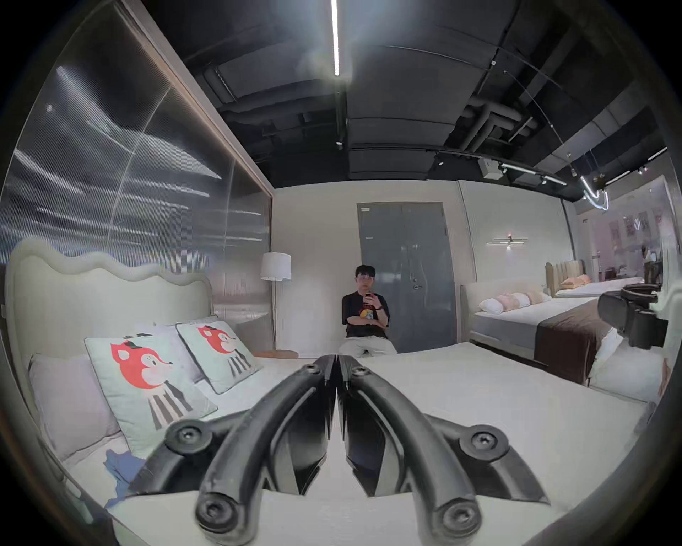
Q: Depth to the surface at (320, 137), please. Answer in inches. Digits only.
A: 121.9
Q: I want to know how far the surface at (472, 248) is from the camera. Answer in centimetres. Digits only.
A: 287.6
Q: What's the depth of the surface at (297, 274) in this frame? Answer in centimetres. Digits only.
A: 295.4
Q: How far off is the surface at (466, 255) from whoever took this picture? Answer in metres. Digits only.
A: 2.881
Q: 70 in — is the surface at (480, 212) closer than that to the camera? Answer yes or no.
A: no
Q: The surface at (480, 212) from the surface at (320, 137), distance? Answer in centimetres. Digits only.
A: 313.2
